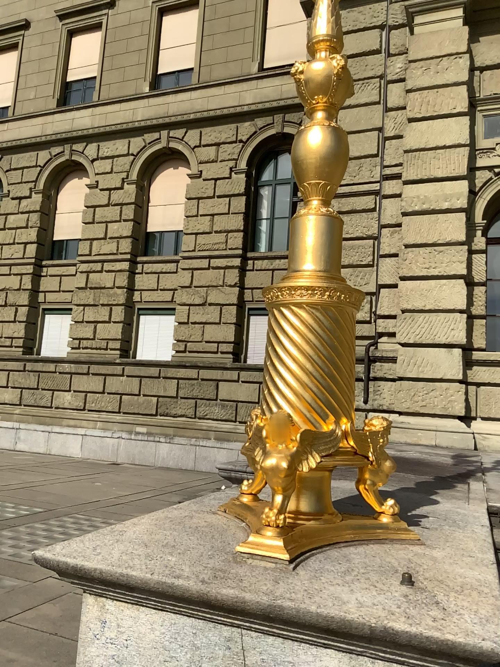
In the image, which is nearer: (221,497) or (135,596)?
(135,596)

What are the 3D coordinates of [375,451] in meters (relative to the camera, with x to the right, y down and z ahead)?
(0.52, 0.51, 2.29)

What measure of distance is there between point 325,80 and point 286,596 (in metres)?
2.02

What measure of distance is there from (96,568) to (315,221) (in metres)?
1.47

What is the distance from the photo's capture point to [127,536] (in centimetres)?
202

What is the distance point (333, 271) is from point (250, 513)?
41.4 inches

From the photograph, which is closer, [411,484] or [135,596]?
[135,596]

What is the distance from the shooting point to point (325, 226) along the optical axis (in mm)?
2211

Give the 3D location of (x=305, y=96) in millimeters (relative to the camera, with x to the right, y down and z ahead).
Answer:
(242, -997, 2408)

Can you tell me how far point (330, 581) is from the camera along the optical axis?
164 centimetres

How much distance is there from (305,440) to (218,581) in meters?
0.57

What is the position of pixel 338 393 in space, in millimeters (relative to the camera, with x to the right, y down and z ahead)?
(350, 262, 2166)

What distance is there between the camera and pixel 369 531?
2.12m

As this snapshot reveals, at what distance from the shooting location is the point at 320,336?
7.10 ft

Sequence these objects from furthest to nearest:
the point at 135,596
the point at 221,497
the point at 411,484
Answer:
1. the point at 411,484
2. the point at 221,497
3. the point at 135,596

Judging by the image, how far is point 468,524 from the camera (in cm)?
250

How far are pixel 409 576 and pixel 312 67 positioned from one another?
6.70ft

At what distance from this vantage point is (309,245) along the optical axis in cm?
222

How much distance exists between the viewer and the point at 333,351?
2178 millimetres

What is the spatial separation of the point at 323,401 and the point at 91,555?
0.98 meters

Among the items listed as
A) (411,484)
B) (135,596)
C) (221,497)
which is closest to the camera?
(135,596)

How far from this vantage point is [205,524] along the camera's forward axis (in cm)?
222
